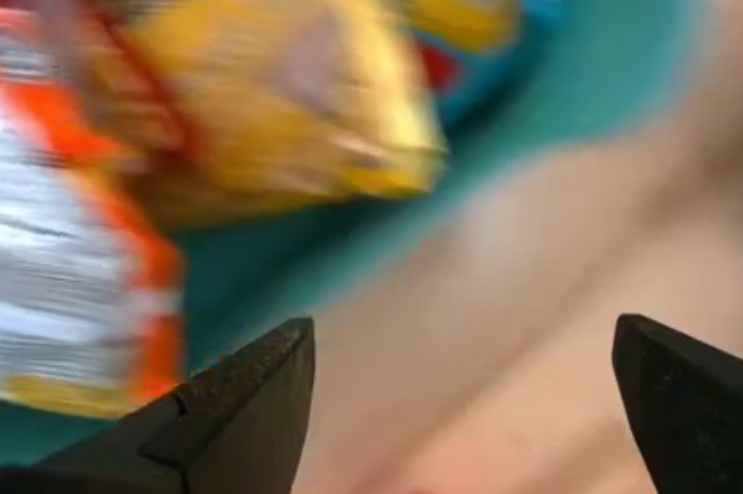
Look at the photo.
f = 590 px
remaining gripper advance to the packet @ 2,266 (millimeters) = 30
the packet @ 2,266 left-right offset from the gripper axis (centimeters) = 10.7 left
